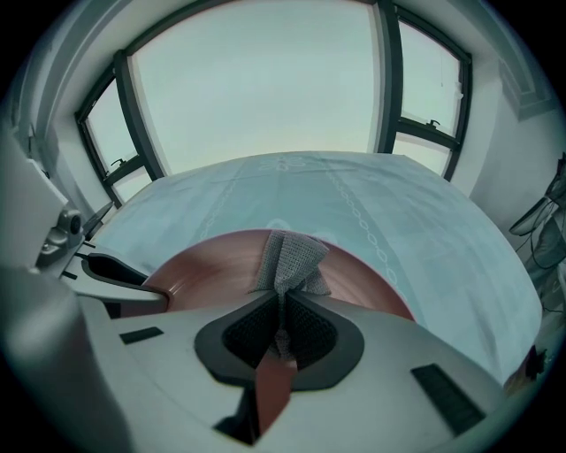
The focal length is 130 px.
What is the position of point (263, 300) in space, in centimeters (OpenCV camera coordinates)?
(-1.3, 5.5, 9.0)

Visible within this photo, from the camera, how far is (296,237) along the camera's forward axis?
11.5 cm

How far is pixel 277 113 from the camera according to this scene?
0.647 m

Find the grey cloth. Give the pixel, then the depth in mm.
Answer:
(291,257), 110 mm

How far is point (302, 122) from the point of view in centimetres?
68.2

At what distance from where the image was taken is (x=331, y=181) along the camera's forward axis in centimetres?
28.4

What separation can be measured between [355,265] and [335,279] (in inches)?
0.88

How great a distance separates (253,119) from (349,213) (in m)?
0.821

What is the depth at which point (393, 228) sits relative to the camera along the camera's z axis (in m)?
0.167

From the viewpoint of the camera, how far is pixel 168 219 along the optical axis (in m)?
0.243

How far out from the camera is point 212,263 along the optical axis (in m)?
0.137

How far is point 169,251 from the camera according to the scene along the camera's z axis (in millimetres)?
177

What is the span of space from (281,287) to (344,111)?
3.204 feet

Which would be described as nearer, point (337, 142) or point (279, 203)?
point (279, 203)

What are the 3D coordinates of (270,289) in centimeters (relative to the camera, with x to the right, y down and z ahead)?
(-1.0, 5.5, 10.7)

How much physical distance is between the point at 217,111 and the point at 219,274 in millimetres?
943

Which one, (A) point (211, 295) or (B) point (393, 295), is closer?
(B) point (393, 295)

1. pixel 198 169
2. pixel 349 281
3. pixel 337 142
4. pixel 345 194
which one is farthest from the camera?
pixel 337 142
